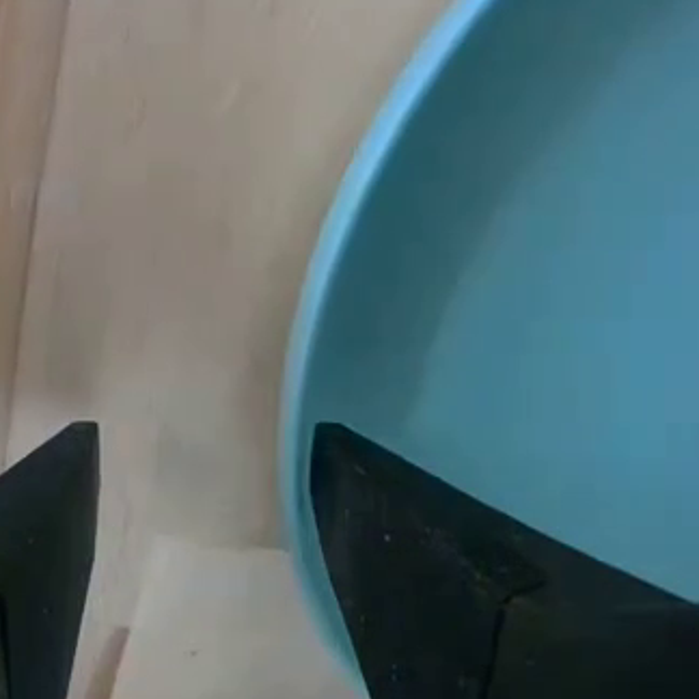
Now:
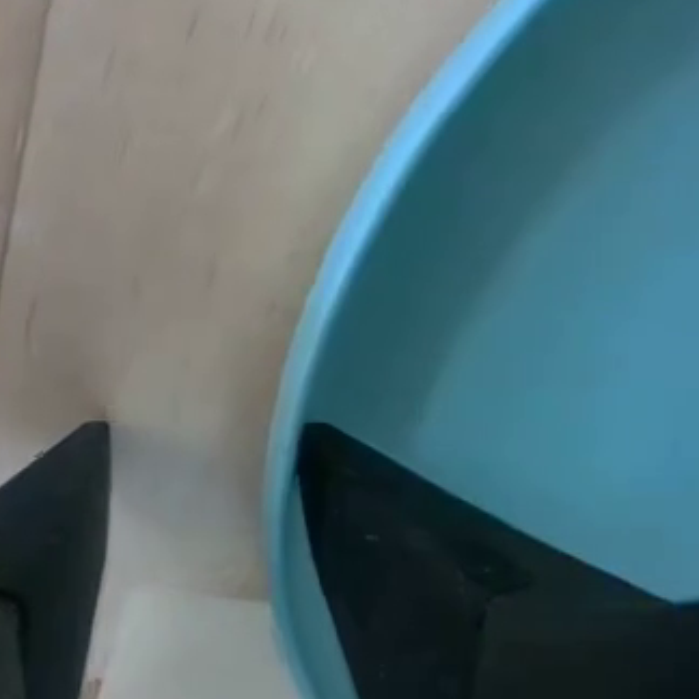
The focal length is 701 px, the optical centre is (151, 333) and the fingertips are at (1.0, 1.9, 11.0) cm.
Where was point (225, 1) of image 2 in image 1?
out of view
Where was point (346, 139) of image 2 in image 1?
[340, 111]
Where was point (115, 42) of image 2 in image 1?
[131, 19]
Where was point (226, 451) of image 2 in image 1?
[241, 410]
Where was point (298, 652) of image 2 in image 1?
[318, 598]
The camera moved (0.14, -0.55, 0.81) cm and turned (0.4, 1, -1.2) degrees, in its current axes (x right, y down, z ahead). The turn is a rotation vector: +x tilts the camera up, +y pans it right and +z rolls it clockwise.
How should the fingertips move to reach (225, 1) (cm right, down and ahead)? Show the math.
Match in image 1: out of view, so can't triangulate
Depth by eye ≈ 9.1 cm
Right of the camera = (x − centre x) × depth ÷ focal length = (225 − 151) × 9.1 ÷ 701 = 1.0 cm
Down from the camera = (y − centre y) × depth ÷ focal length = (1 − 333) × 9.1 ÷ 701 = -4.3 cm
From the fingertips = (right, down, depth) − fingertips = (1.0, -4.3, 9.1) − (1.0, 1.9, 11.0) = (0.0, -6.2, -1.9) cm
Between the fingers? no
